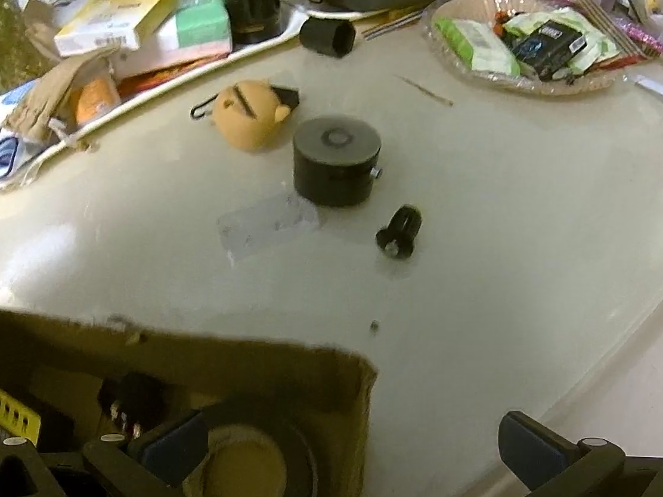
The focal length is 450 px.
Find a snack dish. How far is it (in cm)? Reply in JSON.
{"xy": [528, 48], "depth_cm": 36.8}
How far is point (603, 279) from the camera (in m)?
0.274
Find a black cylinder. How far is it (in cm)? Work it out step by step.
Location: (337, 161)
Edge pixels: (293, 161), (377, 161)
Span in the image = 377 − 293 = 84 px
Actual span ≈ 5.5 cm
Distance = focal length × actual span ÷ span in the image = 450 × 5.5 ÷ 84 = 29.5 cm
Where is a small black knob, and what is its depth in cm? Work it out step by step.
Location: (400, 236)
Edge pixels: (385, 253), (421, 214)
Span in the image = √((421 − 385)² + (253 − 214)²) = 53 px
Actual span ≈ 3.5 cm
Distance = focal length × actual span ÷ span in the image = 450 × 3.5 ÷ 53 = 29.7 cm
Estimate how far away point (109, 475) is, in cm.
6.9
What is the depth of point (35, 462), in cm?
6.5
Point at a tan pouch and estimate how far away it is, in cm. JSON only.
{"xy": [248, 114], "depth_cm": 31.2}
